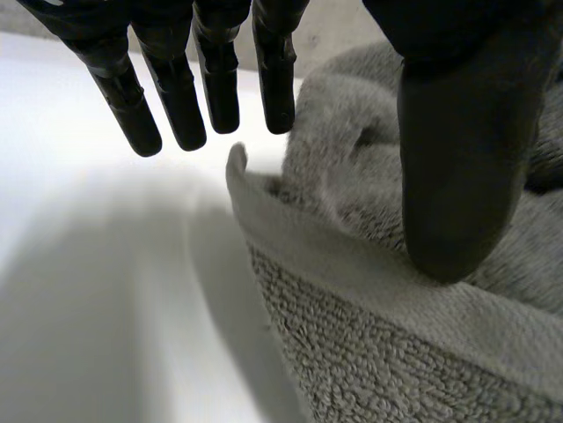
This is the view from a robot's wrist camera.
quick check: the spot at (75, 67) or the spot at (311, 27) closer to cam?
the spot at (75, 67)

Can you estimate how far the spot at (157, 276) is from the spot at (246, 33) in m?
about 0.555 metres

Which has more distance from the camera: the spot at (157, 276) or the spot at (157, 194)?
the spot at (157, 194)

I'd like the distance from the camera to the spot at (246, 33). (Unit: m)
about 0.614 metres

how far the spot at (135, 56) from the spot at (157, 194)
(Unit: m)
about 0.412 metres

Does the spot at (151, 196) appear closer to the camera than the spot at (135, 56) in this picture?
yes

How far are the spot at (75, 67) and the spot at (311, 27) from each other in m?
about 0.419 metres

